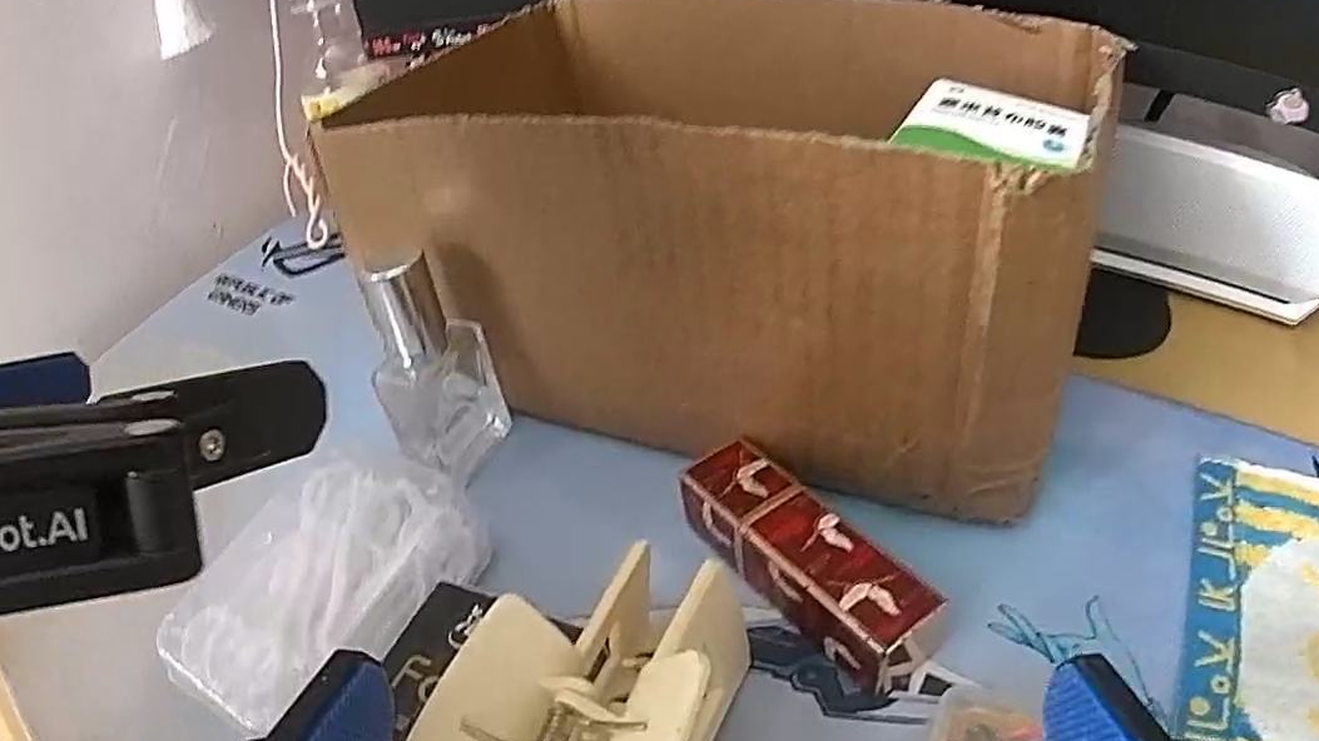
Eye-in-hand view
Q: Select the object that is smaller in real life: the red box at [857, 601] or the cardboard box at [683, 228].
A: the red box
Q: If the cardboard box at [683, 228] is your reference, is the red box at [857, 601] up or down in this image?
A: down
